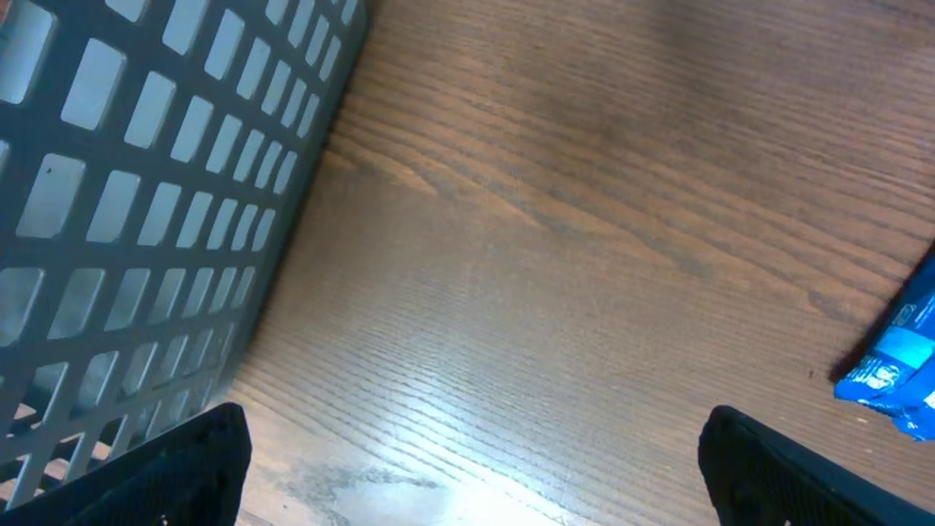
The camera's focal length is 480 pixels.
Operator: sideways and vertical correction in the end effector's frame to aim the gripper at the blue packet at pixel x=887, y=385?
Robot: Right 238mm, down 107mm.
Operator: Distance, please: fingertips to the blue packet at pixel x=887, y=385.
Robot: 296mm.
